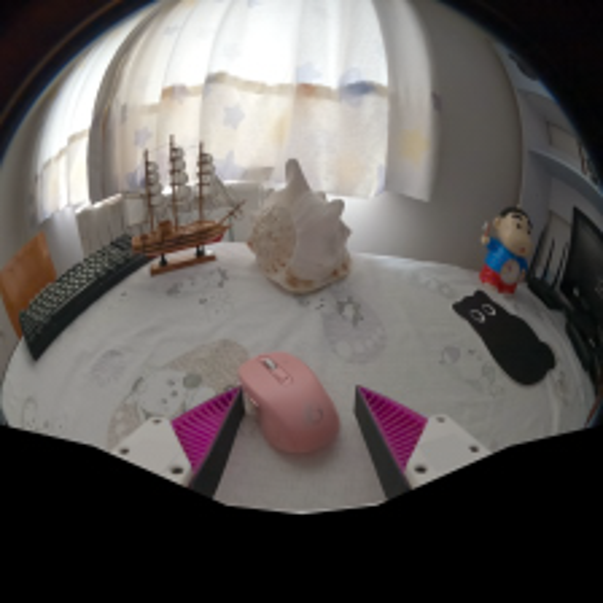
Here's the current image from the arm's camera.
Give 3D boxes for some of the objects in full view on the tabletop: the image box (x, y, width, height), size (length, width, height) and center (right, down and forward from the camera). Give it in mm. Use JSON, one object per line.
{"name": "pink computer mouse", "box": [240, 353, 99, 99], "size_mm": [88, 58, 35], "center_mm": [-11, 87, 182]}

